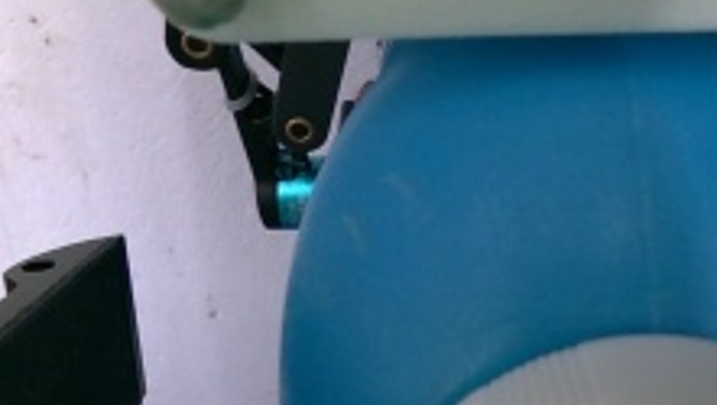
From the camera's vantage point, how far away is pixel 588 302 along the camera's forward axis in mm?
65

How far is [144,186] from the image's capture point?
0.280m

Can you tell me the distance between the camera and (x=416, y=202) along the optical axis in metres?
0.071

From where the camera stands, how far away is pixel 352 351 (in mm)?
73

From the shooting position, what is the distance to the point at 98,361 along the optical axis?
9.1 centimetres

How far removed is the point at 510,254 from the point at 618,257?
11mm

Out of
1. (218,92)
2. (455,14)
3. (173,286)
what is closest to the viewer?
(455,14)

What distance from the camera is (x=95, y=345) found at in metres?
0.090

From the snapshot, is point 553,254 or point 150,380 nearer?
point 553,254

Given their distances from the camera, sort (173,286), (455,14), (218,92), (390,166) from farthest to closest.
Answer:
(173,286), (218,92), (390,166), (455,14)

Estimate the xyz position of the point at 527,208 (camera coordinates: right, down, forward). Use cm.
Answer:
(1.6, 0.1, 6.8)

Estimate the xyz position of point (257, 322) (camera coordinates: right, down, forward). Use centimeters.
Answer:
(-4.1, 5.0, 29.3)

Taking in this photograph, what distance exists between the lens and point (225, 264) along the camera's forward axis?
287mm

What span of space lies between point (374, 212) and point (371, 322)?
0.037 ft

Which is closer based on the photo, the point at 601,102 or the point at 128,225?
the point at 601,102

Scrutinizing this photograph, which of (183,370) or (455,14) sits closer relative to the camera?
(455,14)

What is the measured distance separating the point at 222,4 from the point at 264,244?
0.223 metres

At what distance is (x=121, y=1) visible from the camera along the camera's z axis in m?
0.260

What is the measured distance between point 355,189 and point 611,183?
29 mm

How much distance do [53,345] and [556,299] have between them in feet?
0.184

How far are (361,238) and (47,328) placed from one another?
1.46 inches

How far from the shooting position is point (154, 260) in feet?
0.946

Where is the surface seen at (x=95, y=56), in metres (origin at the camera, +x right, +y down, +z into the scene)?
(-0.095, -0.053, 0.267)
